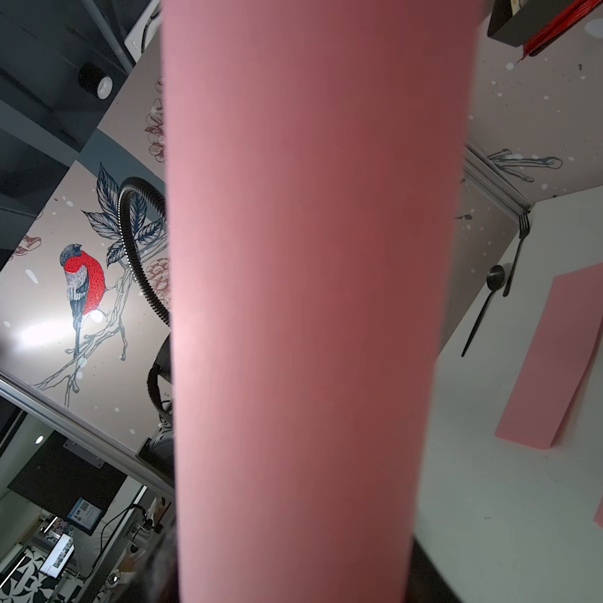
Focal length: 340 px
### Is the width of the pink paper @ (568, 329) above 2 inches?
yes

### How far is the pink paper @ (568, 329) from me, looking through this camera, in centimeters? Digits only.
53.6

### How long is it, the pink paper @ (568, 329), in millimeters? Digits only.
304

